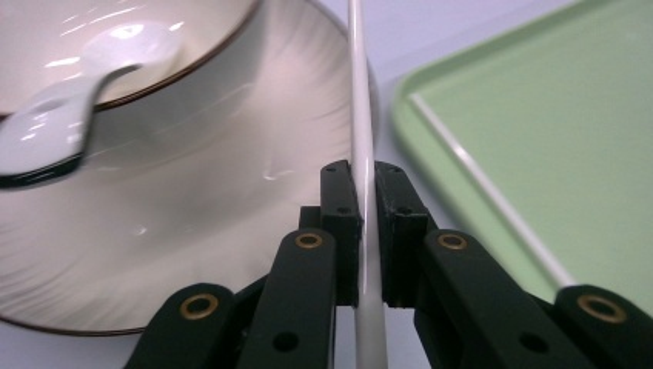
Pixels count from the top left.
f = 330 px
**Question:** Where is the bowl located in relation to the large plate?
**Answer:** The bowl is on the large plate.

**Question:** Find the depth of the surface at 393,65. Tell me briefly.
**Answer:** 19.7 centimetres from the camera.

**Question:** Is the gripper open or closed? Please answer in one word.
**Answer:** Closed

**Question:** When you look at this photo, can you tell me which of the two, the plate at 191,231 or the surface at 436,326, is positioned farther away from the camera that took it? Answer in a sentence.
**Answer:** The plate at 191,231 is the farther one.

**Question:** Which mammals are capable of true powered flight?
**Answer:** Bats are the only mammals capable of true powered flight.

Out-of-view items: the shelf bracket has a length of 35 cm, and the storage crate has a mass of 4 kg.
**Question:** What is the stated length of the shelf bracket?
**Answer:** 35 cm

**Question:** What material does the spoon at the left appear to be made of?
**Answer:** The spoon appears to be made of glossy ceramic or plastic.

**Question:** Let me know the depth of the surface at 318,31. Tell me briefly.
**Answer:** Around 16.6 centimetres.

